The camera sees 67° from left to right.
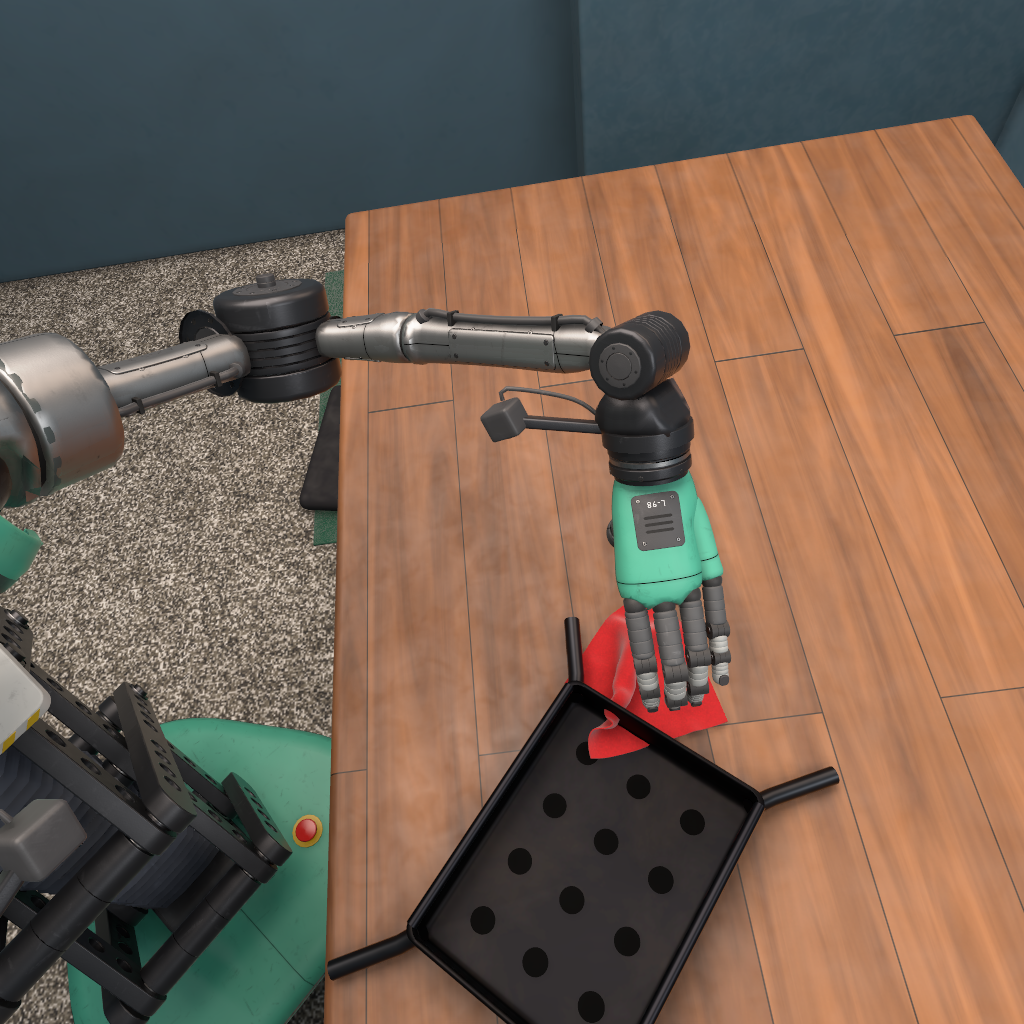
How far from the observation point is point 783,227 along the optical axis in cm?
107.3

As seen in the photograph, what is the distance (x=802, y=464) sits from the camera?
0.876m

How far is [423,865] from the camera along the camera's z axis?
705 millimetres

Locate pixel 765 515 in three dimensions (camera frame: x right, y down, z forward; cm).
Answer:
(27.7, 0.4, 84.8)

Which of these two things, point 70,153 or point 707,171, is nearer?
point 707,171

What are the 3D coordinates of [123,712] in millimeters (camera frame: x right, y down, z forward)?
(-509, 263, 1017)

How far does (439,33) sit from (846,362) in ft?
4.819

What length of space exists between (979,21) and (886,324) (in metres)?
1.317

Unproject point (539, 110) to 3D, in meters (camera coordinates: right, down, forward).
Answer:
(0.073, -1.068, 2.064)

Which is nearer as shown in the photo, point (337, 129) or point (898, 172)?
point (898, 172)

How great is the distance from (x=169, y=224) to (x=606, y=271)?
5.606ft

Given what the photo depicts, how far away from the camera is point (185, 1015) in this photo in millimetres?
1088

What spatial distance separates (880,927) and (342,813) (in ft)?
1.570

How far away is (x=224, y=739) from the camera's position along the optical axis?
4.221 feet

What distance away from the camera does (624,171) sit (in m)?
1.173

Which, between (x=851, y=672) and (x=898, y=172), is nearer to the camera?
(x=851, y=672)

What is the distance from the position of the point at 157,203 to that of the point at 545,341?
2068 mm

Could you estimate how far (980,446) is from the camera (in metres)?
0.863

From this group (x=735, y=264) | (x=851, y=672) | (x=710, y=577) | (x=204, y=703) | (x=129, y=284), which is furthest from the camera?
(x=129, y=284)

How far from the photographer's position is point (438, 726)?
769mm

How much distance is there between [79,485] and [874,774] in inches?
74.60

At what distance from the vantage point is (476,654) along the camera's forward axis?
80.3 centimetres

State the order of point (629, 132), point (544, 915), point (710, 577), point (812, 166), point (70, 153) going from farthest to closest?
point (70, 153)
point (629, 132)
point (812, 166)
point (544, 915)
point (710, 577)
